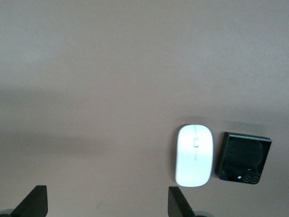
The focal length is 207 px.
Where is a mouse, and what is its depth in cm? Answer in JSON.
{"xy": [194, 155], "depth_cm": 33.3}
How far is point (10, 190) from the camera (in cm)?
38.8
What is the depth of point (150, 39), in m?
0.321
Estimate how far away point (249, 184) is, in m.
0.365
